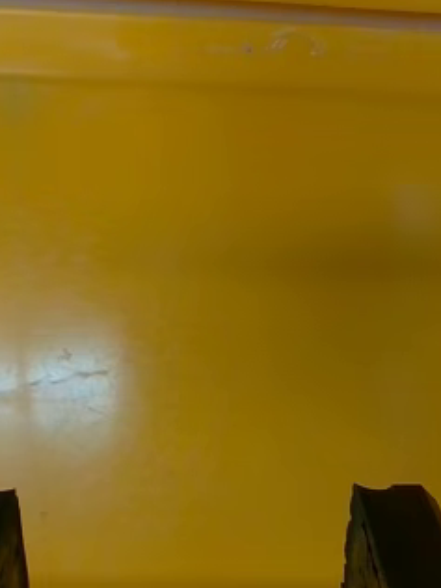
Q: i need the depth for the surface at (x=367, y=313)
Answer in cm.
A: 26.6 cm.
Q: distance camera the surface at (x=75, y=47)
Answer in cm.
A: 14.8 cm.
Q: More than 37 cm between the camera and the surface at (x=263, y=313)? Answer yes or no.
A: No.
